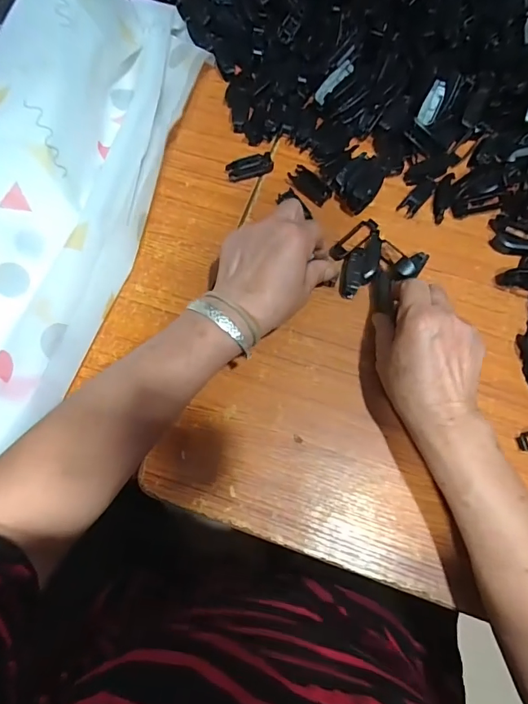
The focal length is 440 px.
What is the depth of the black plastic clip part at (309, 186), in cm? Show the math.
Endpoints: (287, 173), (323, 204)
Actual size ≈ 5.0 cm
Size in the image = √((323 - 287)² + (204 - 173)²) = 48 px
Distance = focal length · actual size / size in the image = 440 · 5.0 / 48 = 45.8 cm
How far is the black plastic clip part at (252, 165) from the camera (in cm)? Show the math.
Endpoints: (226, 173), (273, 161)
Actual size ≈ 5.1 cm
Size in the image = √((273 - 226)² + (173 - 161)²) = 49 px
Distance = focal length · actual size / size in the image = 440 · 5.1 / 49 = 45.8 cm
